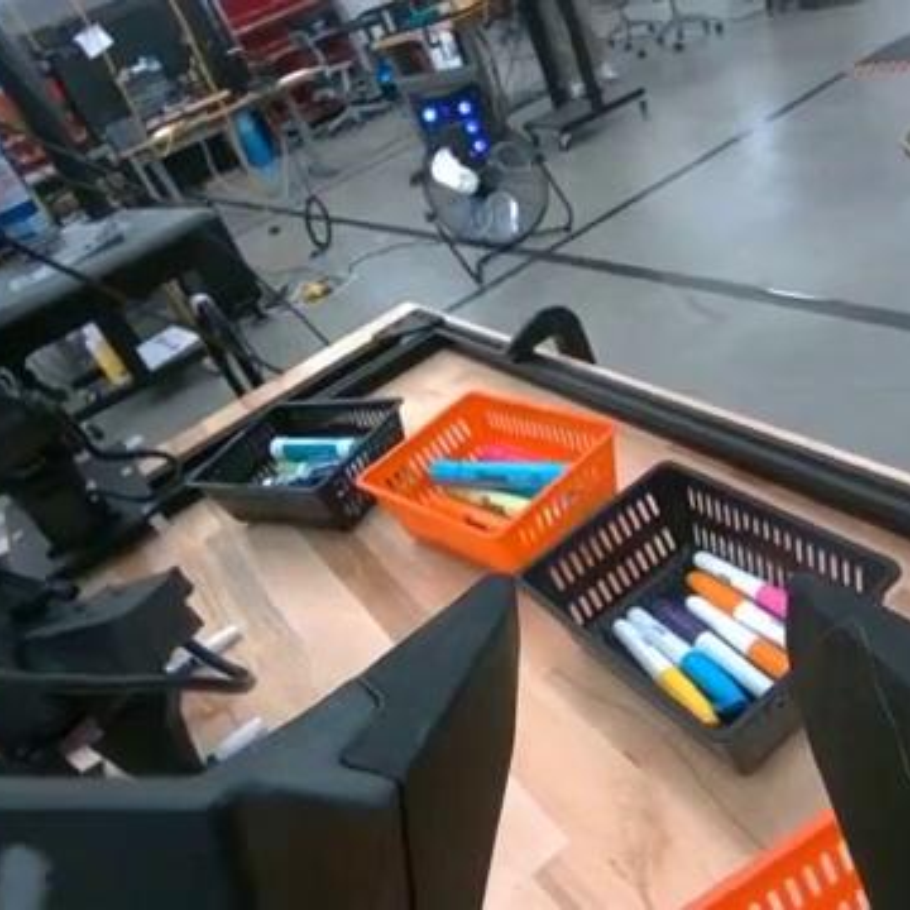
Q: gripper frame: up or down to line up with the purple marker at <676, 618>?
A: down
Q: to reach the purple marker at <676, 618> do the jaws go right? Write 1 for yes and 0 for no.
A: 1
